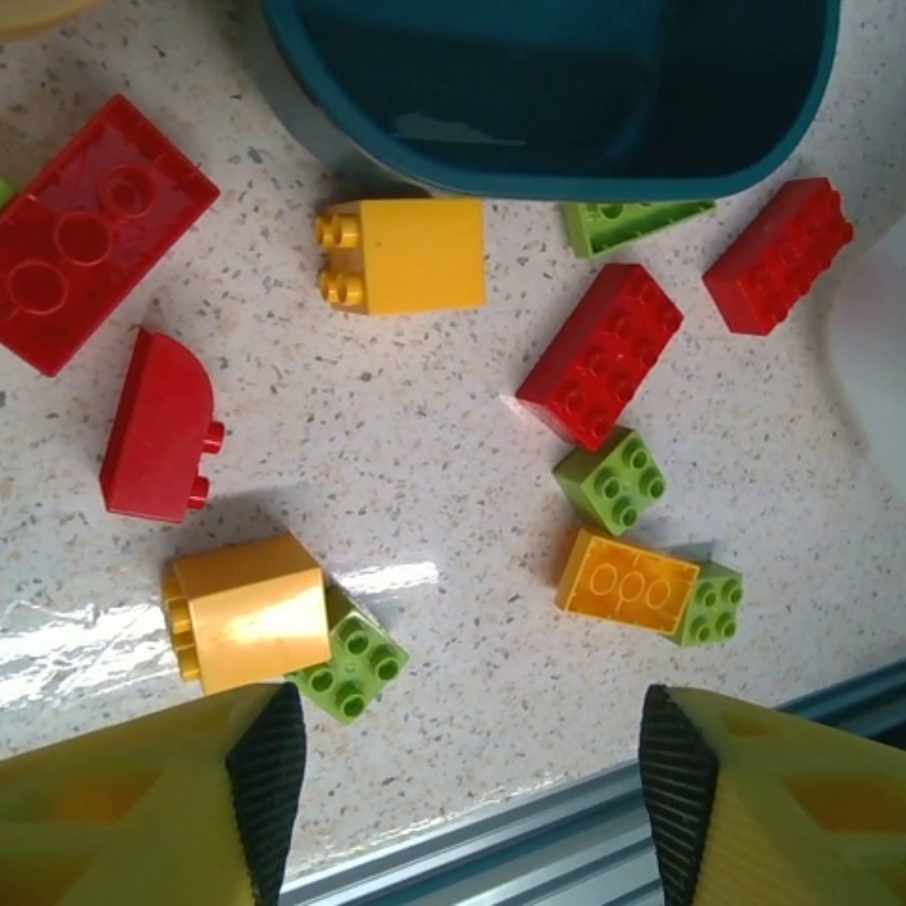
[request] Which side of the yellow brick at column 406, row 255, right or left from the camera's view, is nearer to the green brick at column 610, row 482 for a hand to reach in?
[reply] right
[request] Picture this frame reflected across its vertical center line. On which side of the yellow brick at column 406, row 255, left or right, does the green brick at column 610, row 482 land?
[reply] left
